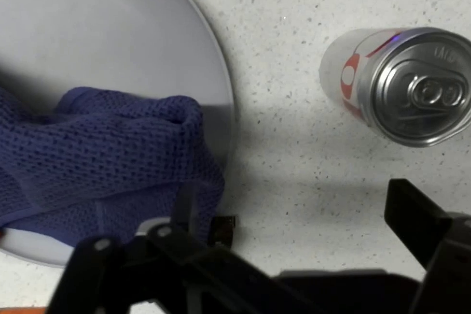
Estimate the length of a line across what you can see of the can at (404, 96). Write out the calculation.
Physical span ≈ 5.5 cm
Opposite edges: (402, 28), (406, 145)
Apparent span = √((406 - 402)² + (145 - 28)²) = 117 px
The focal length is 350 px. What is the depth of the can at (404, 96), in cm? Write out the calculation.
Distance from the camera = focal length · physical span / apparent span = 350 · 5.5 / 117 = 16.5 cm
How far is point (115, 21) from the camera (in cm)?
24.9
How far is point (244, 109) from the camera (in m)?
0.275
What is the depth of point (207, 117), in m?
0.266
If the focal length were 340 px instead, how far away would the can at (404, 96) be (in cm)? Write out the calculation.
Distance from the camera = focal length · physical span / apparent span = 340 · 5.5 / 117 = 16.0 cm
